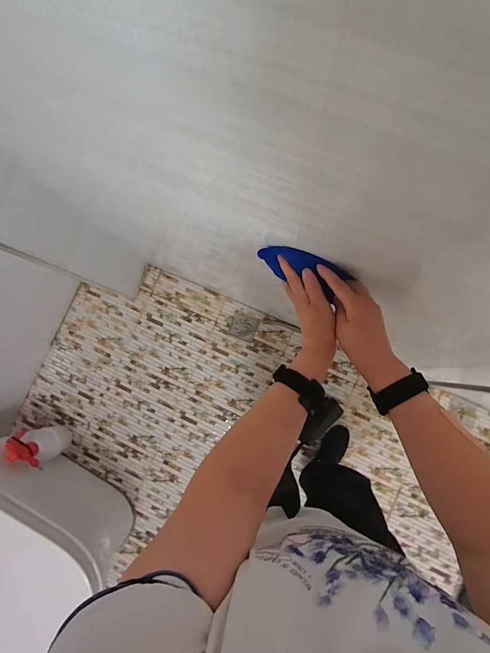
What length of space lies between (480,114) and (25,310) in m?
1.678

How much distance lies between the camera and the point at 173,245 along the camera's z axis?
4.033 feet

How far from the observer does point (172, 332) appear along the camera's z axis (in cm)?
130.9

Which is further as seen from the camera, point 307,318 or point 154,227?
point 154,227

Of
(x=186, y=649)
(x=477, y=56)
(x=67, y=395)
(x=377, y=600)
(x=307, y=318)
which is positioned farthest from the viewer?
(x=67, y=395)

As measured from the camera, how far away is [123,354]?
51.97 inches

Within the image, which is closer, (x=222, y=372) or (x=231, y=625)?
(x=231, y=625)

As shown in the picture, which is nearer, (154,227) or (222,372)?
(154,227)

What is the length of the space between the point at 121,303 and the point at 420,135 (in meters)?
1.316

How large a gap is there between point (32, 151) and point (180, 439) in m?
1.026

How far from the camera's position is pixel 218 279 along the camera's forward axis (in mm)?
1305

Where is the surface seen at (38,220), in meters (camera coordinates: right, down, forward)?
(-0.502, -0.257, 0.781)

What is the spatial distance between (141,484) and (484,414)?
131.8cm

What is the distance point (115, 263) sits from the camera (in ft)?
3.642

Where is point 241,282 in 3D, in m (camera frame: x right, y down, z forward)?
(-0.015, -0.177, 1.300)

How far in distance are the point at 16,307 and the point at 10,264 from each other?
180 mm

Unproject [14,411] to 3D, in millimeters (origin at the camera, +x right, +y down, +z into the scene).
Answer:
(-1025, 377, 1427)

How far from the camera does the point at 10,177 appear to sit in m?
0.680

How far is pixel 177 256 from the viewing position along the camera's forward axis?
1257mm

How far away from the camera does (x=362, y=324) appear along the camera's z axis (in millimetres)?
384

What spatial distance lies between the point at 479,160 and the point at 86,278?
1.076 meters

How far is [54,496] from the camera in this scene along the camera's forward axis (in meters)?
1.136

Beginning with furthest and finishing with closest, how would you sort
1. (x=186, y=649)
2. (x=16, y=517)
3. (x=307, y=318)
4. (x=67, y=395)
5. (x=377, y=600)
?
1. (x=67, y=395)
2. (x=16, y=517)
3. (x=307, y=318)
4. (x=377, y=600)
5. (x=186, y=649)
